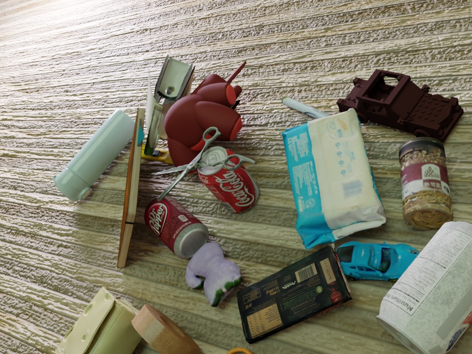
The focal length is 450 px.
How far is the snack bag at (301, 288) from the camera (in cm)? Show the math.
Edge pixels: (240, 316), (342, 270)
Physical span ≈ 14.2 cm
Span in pixels = √((342 - 240)² + (316 - 270)²) = 112 px
Distance from the camera = focal length × physical span / span in pixels = 450 × 14.2 / 112 = 57.1 cm
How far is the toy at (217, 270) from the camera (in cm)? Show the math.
Edge pixels: (194, 254), (230, 290)
Physical span ≈ 7.4 cm
Span in pixels = √((230 - 194)² + (290 - 254)²) = 51 px
Distance from the camera = focal length × physical span / span in pixels = 450 × 7.4 / 51 = 65.3 cm
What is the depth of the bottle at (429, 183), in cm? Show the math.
Edge pixels: (418, 137), (430, 230)
Physical span ≈ 11.6 cm
Span in pixels = √((430 - 418)² + (230 - 137)²) = 94 px
Distance from the camera = focal length × physical span / span in pixels = 450 × 11.6 / 94 = 55.5 cm
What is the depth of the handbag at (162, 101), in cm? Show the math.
Edge pixels: (192, 65), (145, 154)
Physical span ≈ 18.9 cm
Span in pixels = √((192 - 145)² + (154 - 65)²) = 101 px
Distance from the camera = focal length × physical span / span in pixels = 450 × 18.9 / 101 = 84.2 cm
